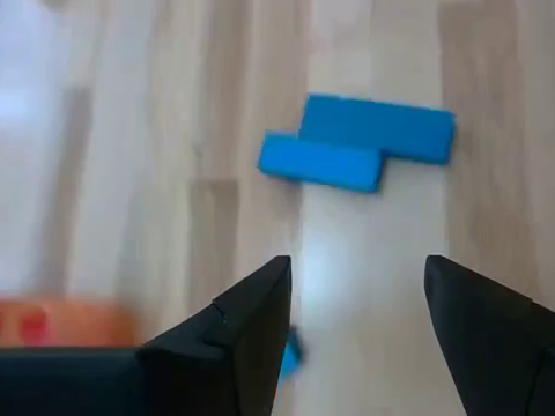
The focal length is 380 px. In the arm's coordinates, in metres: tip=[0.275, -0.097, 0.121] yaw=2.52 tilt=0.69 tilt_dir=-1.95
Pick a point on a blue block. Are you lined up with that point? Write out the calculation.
Blue block: pixel (407, 131)
Spot straight below the gripper: (379, 305)
Error right in the image ~ 0.023 m
Error up in the image ~ 0.097 m
Image right, in the arm's axes = (cos(yaw), sin(yaw)) = (cos(2.52), sin(2.52)) = (-0.813, 0.582)
Image up, in the arm's axes = (-sin(yaw), cos(yaw)) = (-0.582, -0.813)
Move = error right * image right + error up * image up = 0.023 * (-0.813, 0.582) + 0.097 * (-0.582, -0.813) = (-0.075, -0.065) m
Goal = tip + move = (0.275, -0.097) + (-0.075, -0.065) = (0.200, -0.162) m
Distance to move = sqrt((-0.075)**2 + (-0.065)**2) = 0.099 m
Lined up (within 0.02 m)? 0.099 >= 0.02, so no
